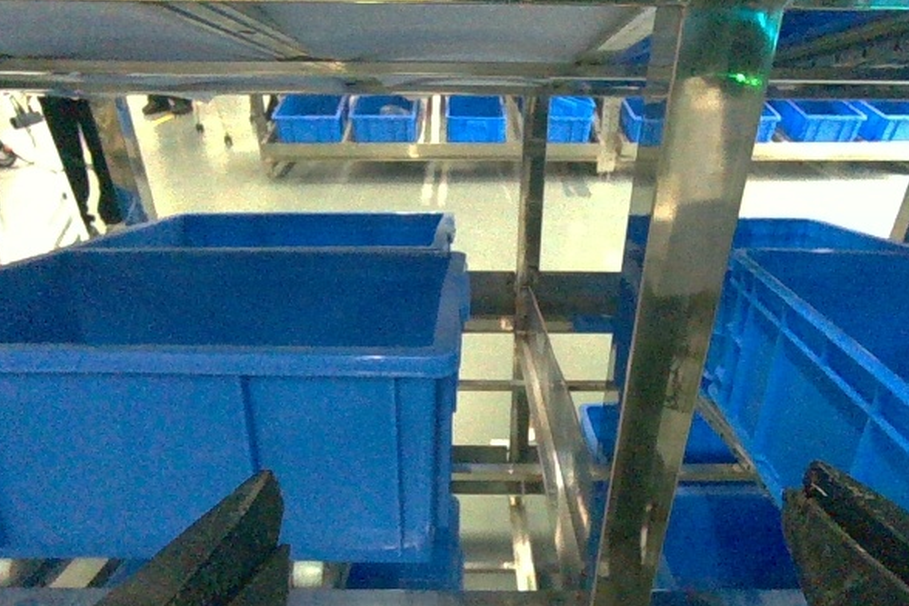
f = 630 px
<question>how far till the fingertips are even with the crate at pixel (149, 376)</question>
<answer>260 mm.</answer>
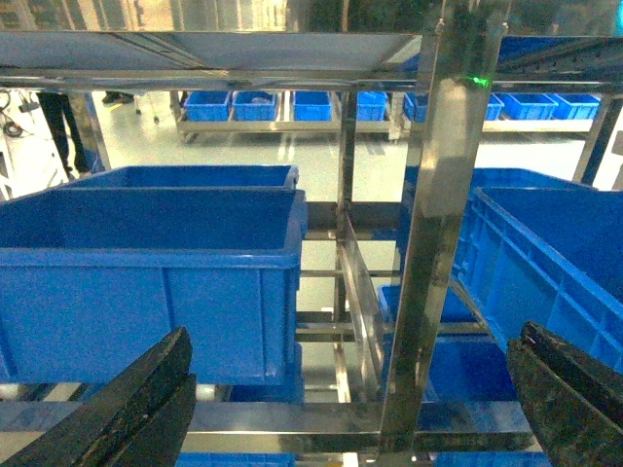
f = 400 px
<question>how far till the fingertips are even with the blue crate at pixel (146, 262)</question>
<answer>252 mm.</answer>
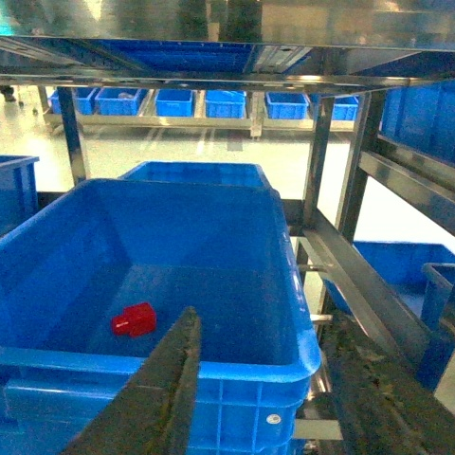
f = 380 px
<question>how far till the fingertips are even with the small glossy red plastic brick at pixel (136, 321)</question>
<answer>312 mm.</answer>
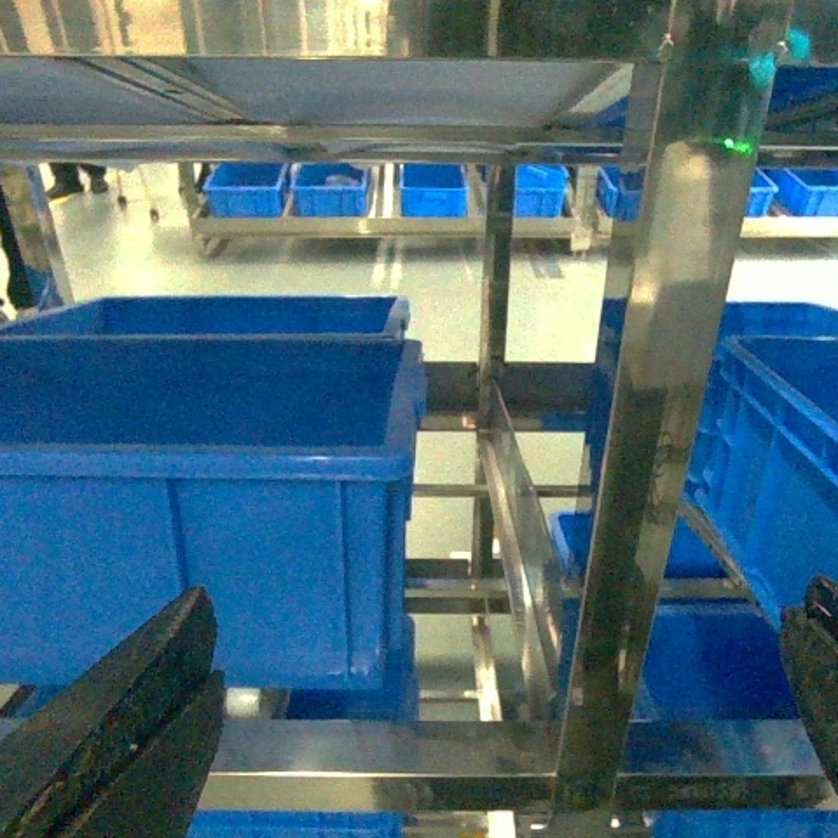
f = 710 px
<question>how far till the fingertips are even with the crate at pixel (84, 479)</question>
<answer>263 mm.</answer>
